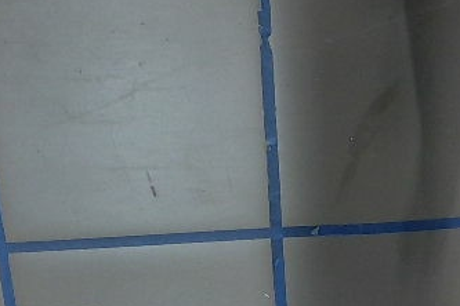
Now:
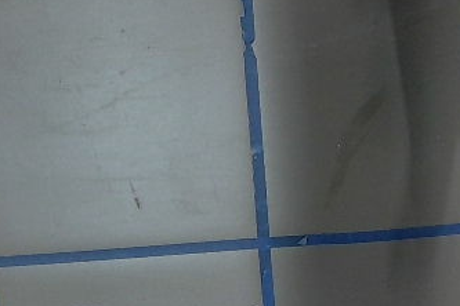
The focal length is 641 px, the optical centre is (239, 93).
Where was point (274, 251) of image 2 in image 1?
[286, 241]
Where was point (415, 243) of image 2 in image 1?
[424, 235]
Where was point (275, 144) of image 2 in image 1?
[289, 136]
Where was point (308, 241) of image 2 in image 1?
[320, 232]
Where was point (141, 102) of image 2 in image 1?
[159, 93]
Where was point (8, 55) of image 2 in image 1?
[31, 46]
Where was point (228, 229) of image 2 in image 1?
[242, 219]
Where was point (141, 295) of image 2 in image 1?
[156, 282]
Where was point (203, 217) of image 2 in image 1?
[218, 206]
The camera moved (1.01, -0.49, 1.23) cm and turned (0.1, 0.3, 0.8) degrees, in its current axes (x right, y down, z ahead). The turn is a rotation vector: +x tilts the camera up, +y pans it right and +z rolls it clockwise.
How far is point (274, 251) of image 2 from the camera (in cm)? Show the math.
Same point in image 1: (286, 241)
Lens distortion: small
With the camera's turn undone = (286, 241) rotated by (-0.1, -0.3, -0.8) degrees = (285, 241)
Shift in x = 285 - 274 = 11 px
Pixels from centre = 285 - 239 = 46 px
Depth = (focal length * move right - pixels from centre * move ahead) / shift = (641 * 1.01 - 46 * 1.23) / 11 = (647.41 - 56.58) / 11 = 590.83 / 11 = 53.7 cm
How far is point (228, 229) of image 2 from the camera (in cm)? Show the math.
Same point in image 1: (242, 219)
Lens distortion: small
With the camera's turn undone = (242, 219) rotated by (-0.1, -0.3, -0.8) degrees = (240, 220)
Shift in x = 240 - 228 = 12 px
Pixels from centre = 240 - 239 = 1 px
Depth = (focal length * move right - pixels from centre * move ahead) / shift = (641 * 1.01 - 1 * 1.23) / 12 = (647.41 - 1.23) / 12 = 646.18 / 12 = 53.8 cm
